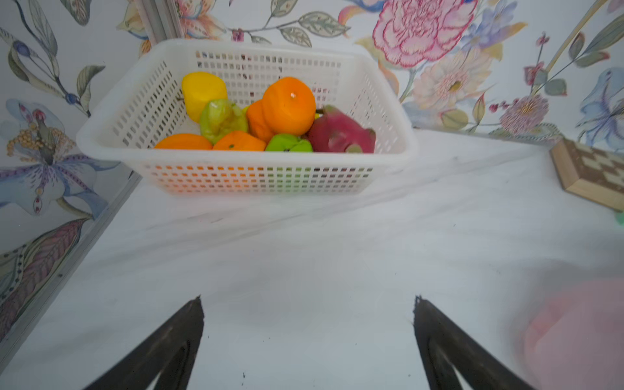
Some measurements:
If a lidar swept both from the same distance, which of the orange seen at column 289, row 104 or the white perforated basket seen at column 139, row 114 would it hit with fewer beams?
The orange.
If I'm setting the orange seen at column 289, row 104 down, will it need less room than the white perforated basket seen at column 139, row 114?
Yes.
